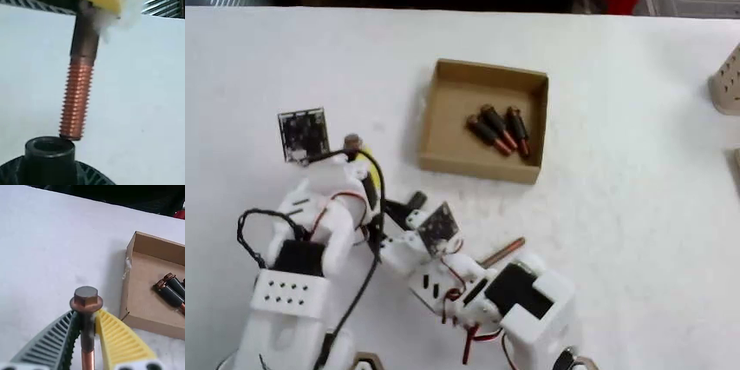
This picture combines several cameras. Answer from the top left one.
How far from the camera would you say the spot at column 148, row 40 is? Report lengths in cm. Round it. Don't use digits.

Forty centimetres.

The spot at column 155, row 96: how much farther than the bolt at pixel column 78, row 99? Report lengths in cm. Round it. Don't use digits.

Seventeen centimetres.

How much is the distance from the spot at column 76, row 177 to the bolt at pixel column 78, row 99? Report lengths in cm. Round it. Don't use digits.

Three centimetres.

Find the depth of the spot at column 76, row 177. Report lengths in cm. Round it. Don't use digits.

Twelve centimetres.

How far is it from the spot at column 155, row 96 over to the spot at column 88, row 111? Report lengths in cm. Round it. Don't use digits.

Six centimetres.

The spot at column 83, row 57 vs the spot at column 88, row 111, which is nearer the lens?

The spot at column 83, row 57.

